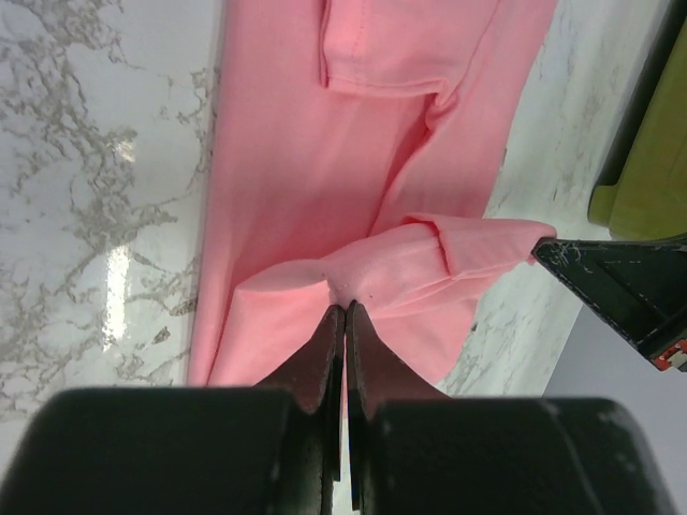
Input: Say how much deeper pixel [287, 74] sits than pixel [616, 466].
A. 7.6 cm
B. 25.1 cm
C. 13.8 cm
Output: C.
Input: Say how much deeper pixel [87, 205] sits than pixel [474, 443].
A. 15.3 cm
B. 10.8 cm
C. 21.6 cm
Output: B.
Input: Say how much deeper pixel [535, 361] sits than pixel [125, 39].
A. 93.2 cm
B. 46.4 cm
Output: B.
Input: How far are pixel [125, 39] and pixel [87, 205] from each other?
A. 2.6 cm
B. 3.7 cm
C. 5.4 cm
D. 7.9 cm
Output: C.
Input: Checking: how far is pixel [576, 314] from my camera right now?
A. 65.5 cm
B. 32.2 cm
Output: A.
